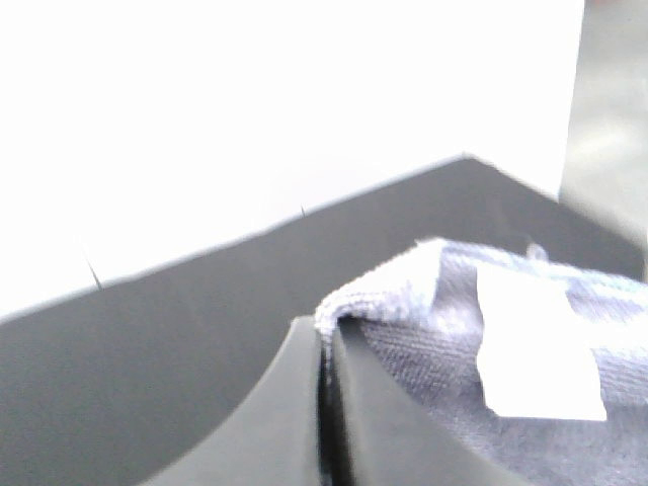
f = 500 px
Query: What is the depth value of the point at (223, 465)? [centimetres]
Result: I'd estimate 6.2cm.
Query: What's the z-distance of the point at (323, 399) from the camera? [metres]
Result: Close to 0.106m.
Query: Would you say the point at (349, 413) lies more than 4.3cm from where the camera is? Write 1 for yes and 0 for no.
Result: 1
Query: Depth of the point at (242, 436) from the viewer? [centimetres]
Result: Close to 7.0cm.
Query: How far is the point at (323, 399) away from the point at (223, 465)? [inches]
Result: Around 1.8in, point to point.
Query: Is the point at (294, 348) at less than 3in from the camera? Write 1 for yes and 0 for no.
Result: 0
